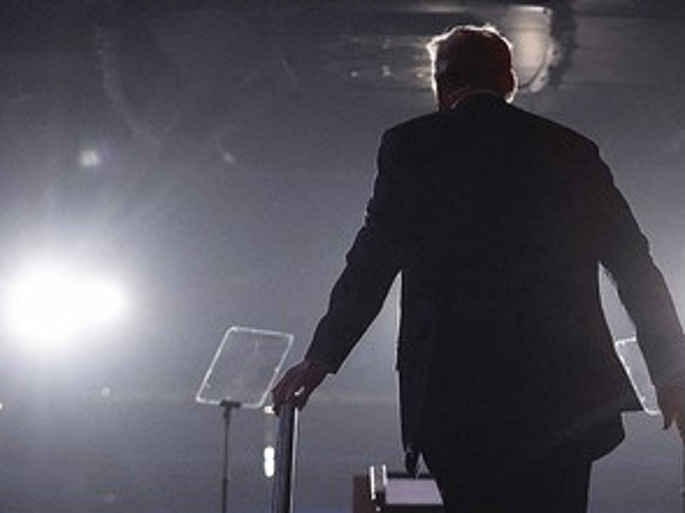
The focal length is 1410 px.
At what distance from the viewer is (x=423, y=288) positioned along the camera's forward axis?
136 inches

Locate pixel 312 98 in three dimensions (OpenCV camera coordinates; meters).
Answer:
(-0.26, -1.39, 12.42)

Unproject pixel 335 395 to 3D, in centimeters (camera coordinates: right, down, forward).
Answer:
(-10, 224, 2277)

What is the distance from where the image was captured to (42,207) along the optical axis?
17.9 meters

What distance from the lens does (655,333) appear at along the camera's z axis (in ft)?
11.6

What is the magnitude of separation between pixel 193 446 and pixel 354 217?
5.51 m

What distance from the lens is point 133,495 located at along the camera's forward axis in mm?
22670

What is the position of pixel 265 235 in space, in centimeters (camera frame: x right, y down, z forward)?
(-108, -30, 2015)

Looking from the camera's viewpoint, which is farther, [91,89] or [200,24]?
[91,89]

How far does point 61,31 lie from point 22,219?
5.32 meters

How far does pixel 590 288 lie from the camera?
3.50 m

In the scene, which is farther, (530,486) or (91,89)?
(91,89)

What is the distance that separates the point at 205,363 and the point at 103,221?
4.70 meters

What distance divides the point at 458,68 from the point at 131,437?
1960cm

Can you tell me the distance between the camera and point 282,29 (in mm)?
10728

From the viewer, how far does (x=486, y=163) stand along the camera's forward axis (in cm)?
353

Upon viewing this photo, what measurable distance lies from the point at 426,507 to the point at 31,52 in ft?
33.1

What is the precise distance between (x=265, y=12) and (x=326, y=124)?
3255mm

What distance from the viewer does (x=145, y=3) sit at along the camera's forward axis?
34.7 ft

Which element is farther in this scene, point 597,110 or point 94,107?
point 94,107

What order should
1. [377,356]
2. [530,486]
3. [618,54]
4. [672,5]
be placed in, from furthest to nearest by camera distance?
[377,356] > [618,54] > [672,5] > [530,486]

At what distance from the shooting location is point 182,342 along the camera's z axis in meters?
22.3

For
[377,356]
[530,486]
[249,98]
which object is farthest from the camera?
[377,356]
